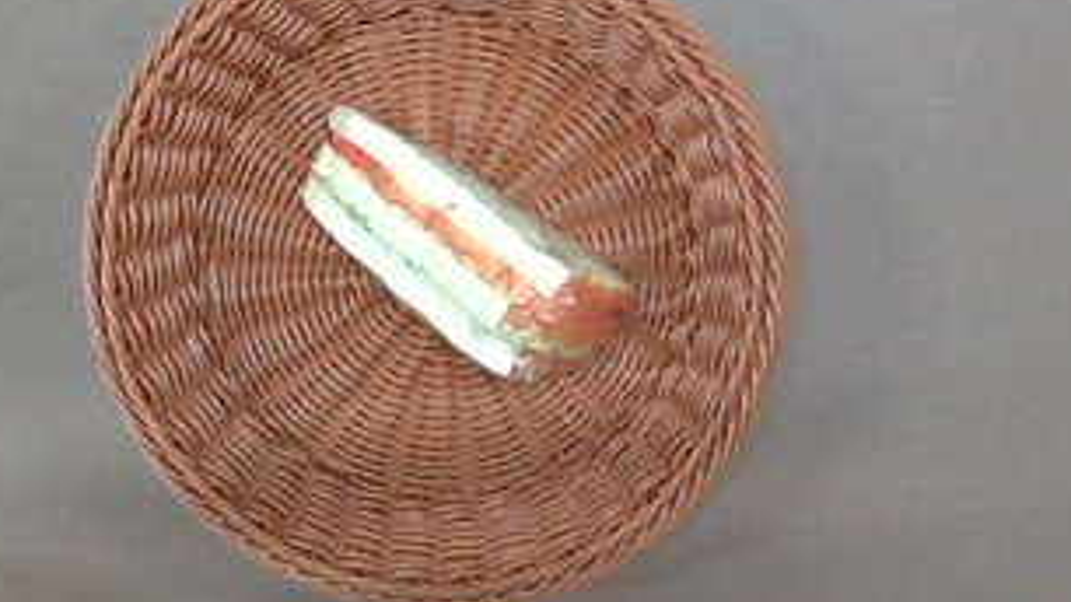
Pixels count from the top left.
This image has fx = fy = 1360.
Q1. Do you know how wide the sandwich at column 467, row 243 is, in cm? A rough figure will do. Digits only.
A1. 5

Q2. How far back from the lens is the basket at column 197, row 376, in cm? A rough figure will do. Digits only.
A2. 60

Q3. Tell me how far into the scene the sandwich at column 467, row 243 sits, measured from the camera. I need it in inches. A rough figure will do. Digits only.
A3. 20

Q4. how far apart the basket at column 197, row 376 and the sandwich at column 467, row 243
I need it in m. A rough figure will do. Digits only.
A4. 0.16

